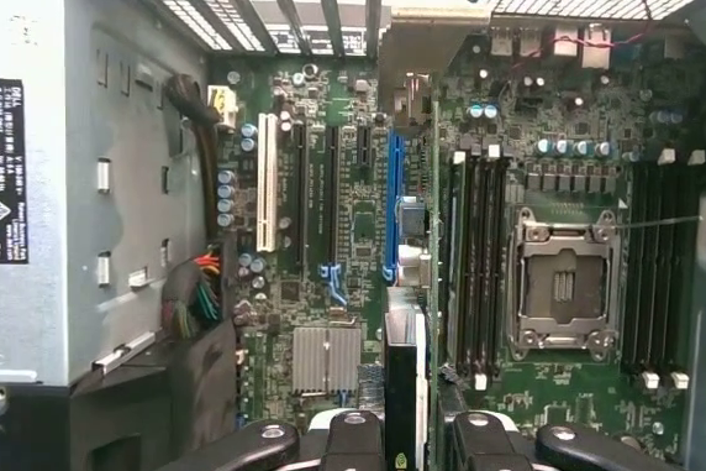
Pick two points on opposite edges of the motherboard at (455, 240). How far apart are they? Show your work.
Real span ≈ 31.3 cm
Endpoints: (226, 231), (692, 250)
Span in pixels = √((692 - 226)² + (250 - 231)²) = 466 px
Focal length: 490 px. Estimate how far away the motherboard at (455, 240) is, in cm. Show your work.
Distance = focal length · real span / span in pixels = 490 · 31.3 / 466 = 32.9 cm
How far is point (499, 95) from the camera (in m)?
0.315
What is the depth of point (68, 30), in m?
0.170
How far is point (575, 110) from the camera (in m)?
0.320
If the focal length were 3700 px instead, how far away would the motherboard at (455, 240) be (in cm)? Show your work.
Distance = focal length · real span / span in pixels = 3700 · 31.3 / 466 = 248.5 cm
